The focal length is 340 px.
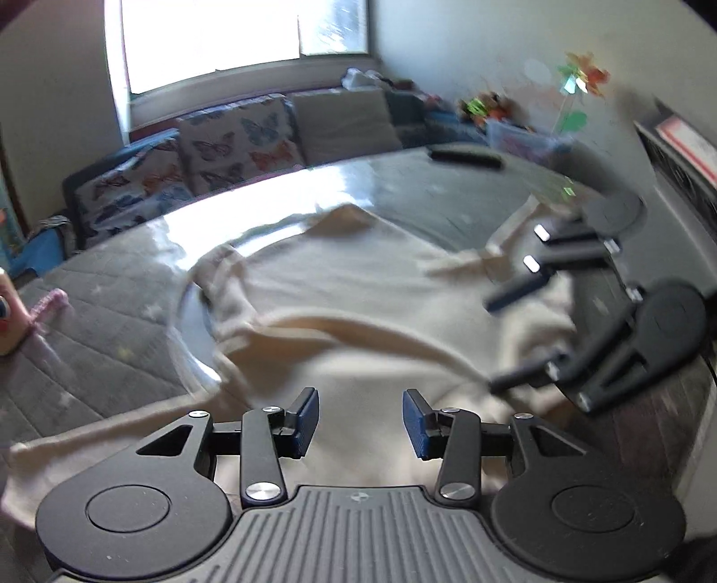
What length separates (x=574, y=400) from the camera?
0.141m

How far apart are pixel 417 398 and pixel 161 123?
2.172 meters

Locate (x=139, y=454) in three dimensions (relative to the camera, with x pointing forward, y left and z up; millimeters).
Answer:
(66, 57, -36)

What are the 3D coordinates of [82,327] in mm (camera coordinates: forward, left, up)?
(276, 316, -14)

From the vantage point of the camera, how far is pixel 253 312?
10.94 inches

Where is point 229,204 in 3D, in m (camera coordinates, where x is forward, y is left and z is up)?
(0.490, 0.215, 0.180)

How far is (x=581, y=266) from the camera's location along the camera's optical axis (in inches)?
6.83

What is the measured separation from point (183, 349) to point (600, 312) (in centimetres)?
38.4

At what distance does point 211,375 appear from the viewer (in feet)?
0.765

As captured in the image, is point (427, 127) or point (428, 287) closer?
point (428, 287)

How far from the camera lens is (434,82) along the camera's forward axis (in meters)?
1.965

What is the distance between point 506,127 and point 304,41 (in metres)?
1.875

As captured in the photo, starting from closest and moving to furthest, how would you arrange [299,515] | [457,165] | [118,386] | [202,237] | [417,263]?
[299,515] < [118,386] < [417,263] < [202,237] < [457,165]

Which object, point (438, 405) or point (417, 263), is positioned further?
point (417, 263)

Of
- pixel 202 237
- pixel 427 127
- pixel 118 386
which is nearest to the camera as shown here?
pixel 118 386

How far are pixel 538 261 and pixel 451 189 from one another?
1.110 feet

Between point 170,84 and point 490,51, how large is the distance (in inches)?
85.62

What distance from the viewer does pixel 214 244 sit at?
387 millimetres

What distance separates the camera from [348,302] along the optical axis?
28.7cm

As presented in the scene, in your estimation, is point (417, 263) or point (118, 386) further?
point (417, 263)

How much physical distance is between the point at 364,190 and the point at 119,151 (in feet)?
5.543

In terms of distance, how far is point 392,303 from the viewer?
0.284 m

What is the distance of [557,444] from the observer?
7.8 cm
